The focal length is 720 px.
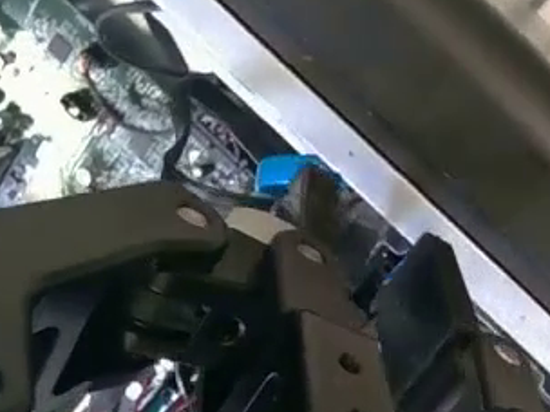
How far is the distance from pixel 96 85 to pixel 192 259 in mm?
275

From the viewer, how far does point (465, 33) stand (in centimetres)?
15.3

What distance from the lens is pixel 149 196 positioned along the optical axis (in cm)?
11.4

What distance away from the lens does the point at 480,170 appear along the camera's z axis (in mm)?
157

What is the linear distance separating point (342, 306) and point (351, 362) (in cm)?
1.7

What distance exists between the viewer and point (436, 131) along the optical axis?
0.158 meters

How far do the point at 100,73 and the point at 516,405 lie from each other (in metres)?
0.301

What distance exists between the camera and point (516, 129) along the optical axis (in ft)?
0.500

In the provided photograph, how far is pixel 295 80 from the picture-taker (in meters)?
0.167

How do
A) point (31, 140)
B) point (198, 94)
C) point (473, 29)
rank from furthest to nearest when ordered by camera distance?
1. point (31, 140)
2. point (198, 94)
3. point (473, 29)

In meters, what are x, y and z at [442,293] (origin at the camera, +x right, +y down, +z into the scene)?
(0.031, 0.016, 0.131)

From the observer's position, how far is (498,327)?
0.170 metres

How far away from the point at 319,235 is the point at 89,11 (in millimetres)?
265

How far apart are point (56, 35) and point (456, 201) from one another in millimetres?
264

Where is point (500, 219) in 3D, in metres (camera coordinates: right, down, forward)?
(0.051, 0.003, 0.158)

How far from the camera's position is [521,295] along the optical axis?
16.2 cm

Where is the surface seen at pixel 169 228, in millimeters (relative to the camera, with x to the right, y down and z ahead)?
(-15, 3, 108)

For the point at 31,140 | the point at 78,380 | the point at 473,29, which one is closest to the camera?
the point at 78,380

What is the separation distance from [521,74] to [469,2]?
0.063 feet

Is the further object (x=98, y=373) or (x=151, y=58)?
(x=151, y=58)

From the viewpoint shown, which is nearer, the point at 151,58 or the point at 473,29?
the point at 473,29

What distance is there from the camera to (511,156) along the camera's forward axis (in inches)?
6.06

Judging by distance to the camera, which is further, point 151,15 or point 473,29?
point 151,15
